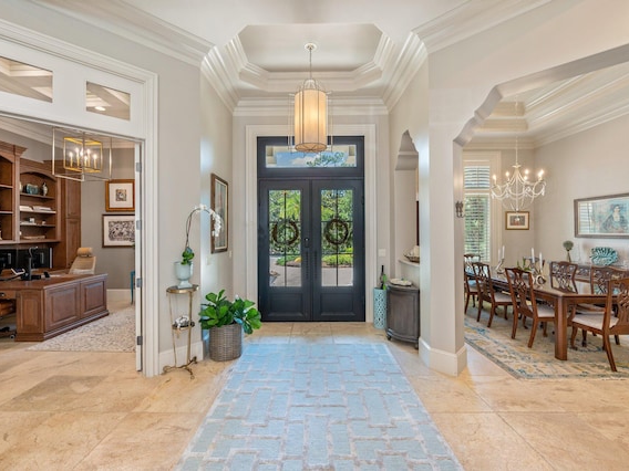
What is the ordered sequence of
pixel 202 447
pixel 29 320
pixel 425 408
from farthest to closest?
pixel 29 320 → pixel 425 408 → pixel 202 447

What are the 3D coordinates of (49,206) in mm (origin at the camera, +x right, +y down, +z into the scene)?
(-5360, -592, 6791)

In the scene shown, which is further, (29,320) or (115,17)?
(29,320)

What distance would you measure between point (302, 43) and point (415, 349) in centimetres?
388

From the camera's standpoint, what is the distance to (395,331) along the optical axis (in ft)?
13.9

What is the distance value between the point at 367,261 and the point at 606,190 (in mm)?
4168

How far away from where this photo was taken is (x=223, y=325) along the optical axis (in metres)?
3.71

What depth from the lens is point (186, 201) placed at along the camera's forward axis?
11.6 ft

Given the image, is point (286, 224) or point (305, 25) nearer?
point (305, 25)

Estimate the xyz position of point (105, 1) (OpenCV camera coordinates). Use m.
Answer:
(-1.73, -1.94, 2.79)

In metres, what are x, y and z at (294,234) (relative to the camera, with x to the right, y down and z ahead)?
(-0.32, -0.01, 5.18)

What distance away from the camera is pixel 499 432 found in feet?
7.91

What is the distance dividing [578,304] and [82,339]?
6.24m

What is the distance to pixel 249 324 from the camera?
3813 millimetres

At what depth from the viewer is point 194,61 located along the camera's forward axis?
3.60m

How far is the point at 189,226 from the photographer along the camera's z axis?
3.57m

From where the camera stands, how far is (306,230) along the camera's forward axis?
5.16 m

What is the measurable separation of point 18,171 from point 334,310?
586 centimetres

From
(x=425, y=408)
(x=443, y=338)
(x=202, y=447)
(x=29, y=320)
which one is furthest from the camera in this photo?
(x=29, y=320)

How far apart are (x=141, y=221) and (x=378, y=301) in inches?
129

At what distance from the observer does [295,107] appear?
12.5ft

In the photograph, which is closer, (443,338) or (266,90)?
(443,338)

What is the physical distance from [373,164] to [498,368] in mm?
3134
